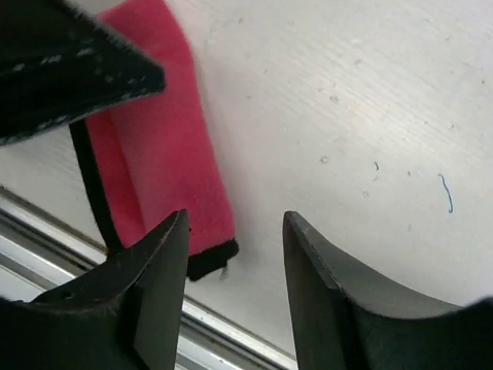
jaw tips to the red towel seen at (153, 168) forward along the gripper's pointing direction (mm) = 56
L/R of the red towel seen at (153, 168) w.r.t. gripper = left
